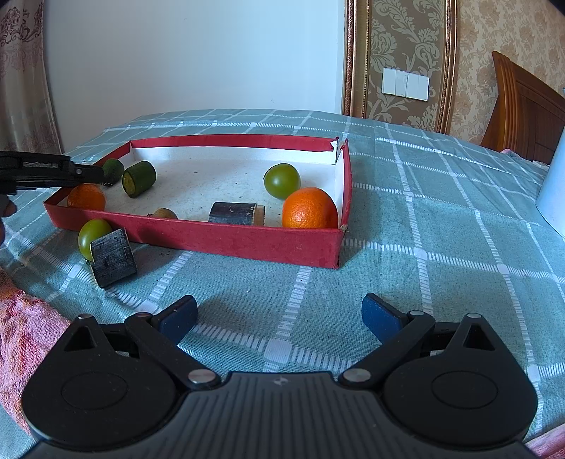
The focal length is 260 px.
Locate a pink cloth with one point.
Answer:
[25, 328]

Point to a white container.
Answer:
(554, 198)

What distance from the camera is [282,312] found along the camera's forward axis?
15.5 cm

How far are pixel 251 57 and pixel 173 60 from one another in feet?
0.930

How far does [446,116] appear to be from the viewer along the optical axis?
747 millimetres

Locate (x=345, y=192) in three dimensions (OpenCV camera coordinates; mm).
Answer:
(53, -35, 211)

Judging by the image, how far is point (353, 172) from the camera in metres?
0.317

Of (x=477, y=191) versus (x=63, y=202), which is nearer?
(x=63, y=202)

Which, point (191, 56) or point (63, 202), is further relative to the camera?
point (191, 56)

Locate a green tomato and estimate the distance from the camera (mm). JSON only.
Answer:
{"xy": [282, 180], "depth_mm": 239}

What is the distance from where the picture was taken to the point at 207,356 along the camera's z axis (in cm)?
13.0

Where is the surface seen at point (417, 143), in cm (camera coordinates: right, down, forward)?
(26.2, -17.5, 43.4)

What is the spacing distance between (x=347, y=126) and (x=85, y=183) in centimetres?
47.1

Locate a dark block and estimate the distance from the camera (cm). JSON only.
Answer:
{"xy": [113, 258], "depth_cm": 15.7}

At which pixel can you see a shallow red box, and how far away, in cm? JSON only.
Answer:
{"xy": [226, 244], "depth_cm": 18.2}

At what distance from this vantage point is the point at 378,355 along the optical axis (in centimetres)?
6.5

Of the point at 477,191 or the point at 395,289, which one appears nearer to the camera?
the point at 395,289

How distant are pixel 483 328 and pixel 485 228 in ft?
0.725

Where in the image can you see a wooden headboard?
(529,113)

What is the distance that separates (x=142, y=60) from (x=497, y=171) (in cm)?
111.3

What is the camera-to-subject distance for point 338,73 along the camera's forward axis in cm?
76.3

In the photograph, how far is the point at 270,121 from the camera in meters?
0.523

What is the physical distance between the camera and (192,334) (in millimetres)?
141
